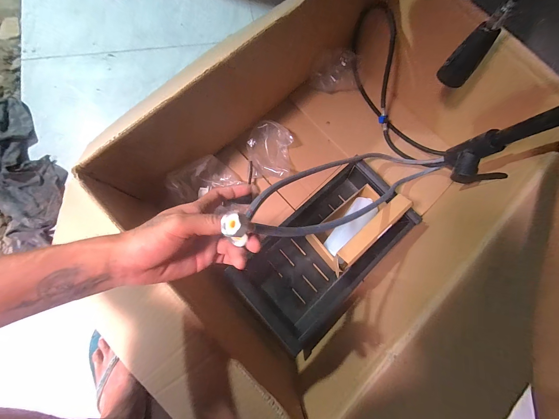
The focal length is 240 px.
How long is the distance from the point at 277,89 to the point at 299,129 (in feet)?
0.369

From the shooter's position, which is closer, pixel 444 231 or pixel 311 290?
pixel 444 231

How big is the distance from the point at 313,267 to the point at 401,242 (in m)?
0.204

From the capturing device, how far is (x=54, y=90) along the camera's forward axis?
59.7cm

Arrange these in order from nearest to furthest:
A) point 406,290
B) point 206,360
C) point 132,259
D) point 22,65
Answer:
point 132,259 → point 206,360 → point 406,290 → point 22,65

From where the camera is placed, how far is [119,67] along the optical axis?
2.061ft

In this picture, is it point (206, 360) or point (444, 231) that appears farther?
point (444, 231)

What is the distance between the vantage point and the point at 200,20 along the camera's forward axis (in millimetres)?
668

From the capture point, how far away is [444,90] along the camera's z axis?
563mm

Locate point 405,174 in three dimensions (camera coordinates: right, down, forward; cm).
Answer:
(31.3, -8.6, 59.2)

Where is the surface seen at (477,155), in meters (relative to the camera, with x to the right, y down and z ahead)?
(0.396, -0.108, 0.477)

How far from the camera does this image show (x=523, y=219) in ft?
1.187

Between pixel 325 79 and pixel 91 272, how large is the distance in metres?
0.616

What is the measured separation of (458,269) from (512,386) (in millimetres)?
137

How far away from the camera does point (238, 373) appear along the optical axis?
0.956 feet

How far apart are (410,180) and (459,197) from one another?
4.51 inches

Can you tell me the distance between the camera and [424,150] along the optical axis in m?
0.607

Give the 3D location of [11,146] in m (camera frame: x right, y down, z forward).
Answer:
(-0.609, -0.144, 0.544)

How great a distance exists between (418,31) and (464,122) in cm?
23.1

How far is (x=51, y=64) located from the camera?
618 millimetres

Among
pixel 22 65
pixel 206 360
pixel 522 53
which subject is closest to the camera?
pixel 206 360

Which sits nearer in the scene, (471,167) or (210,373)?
(210,373)

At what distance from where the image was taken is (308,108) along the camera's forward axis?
24.39 inches
